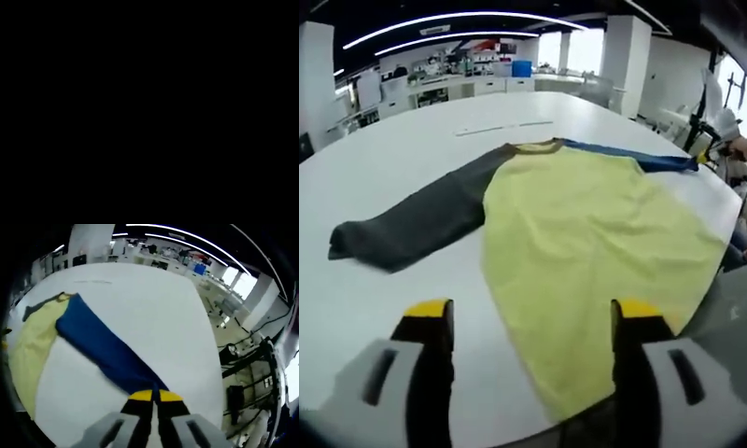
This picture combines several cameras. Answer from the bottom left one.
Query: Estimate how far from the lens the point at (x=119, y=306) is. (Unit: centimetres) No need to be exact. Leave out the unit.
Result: 26
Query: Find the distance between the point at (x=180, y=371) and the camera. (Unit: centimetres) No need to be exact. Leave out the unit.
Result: 19
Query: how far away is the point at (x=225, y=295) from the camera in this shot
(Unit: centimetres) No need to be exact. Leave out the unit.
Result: 191
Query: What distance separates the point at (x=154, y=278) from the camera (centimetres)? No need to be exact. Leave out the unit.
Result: 49
